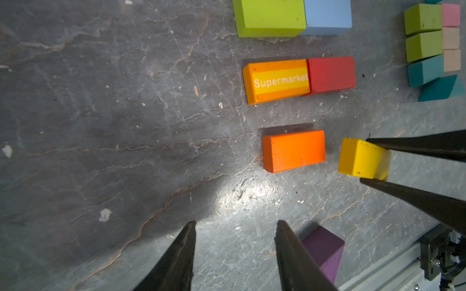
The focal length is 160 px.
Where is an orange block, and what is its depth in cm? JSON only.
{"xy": [294, 150], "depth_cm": 14.4}
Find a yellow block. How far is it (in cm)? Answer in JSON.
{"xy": [360, 157], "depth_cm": 13.9}
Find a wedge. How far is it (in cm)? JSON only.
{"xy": [325, 249], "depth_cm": 15.7}
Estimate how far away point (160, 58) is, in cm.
11.5
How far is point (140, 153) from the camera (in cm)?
11.3
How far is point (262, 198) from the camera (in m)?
0.152
